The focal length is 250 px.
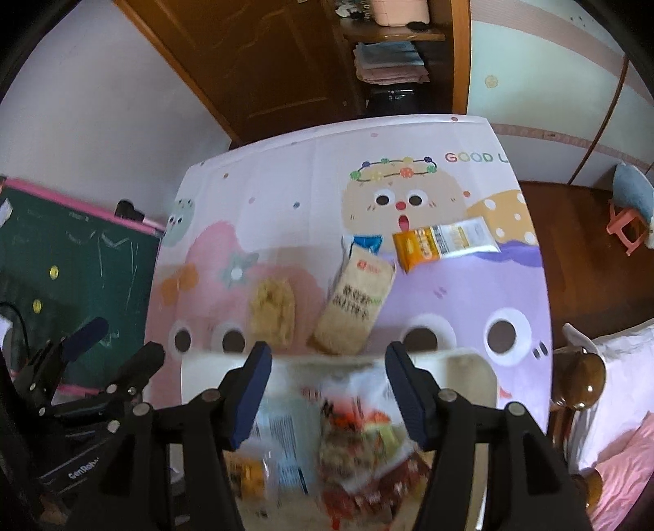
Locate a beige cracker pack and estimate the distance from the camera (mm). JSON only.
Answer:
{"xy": [354, 301], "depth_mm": 264}

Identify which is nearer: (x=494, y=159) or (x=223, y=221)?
(x=494, y=159)

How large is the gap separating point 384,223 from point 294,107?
1.314 m

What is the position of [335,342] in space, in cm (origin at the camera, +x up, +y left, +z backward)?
(-6.6, -0.9, -26.8)

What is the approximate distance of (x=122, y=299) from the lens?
1.665 ft

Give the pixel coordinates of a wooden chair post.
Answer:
[581, 378]

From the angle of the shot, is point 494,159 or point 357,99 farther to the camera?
point 357,99

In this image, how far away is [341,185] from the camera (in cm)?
34.3

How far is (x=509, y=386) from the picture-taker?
8.18 inches

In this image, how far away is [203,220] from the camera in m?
0.410

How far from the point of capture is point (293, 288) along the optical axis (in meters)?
0.317

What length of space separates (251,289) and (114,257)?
51.1 centimetres

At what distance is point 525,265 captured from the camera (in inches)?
9.35

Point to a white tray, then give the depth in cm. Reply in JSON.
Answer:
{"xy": [470, 368], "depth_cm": 20.2}

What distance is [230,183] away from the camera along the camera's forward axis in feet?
1.371

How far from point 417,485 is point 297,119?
5.384 ft

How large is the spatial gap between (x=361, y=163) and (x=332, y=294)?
0.668ft

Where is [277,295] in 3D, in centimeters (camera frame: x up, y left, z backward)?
(-1.7, 6.1, -30.1)

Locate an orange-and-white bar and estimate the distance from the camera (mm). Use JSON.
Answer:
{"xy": [444, 242], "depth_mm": 259}

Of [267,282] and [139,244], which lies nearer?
[267,282]

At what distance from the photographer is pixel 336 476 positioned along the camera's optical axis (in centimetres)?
19.8
